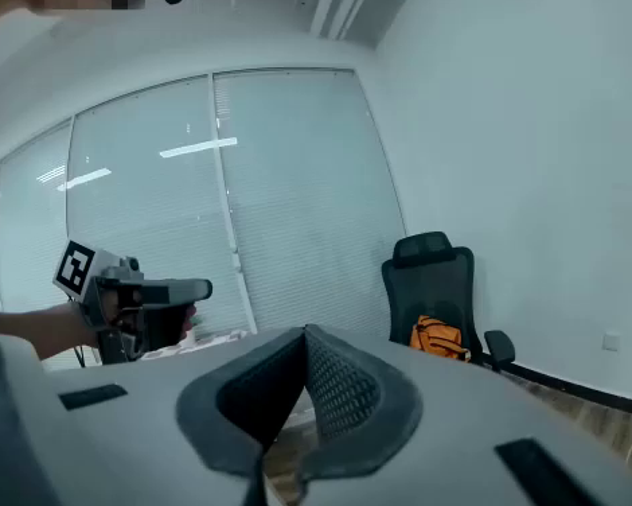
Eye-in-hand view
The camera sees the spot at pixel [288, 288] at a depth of 45.9 in.
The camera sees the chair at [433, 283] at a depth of 41.7 in.
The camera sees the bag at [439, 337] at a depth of 32.0 in.
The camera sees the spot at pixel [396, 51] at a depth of 42.8 in.
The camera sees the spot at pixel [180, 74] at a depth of 36.4 in.
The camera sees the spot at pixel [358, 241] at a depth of 50.4 in.
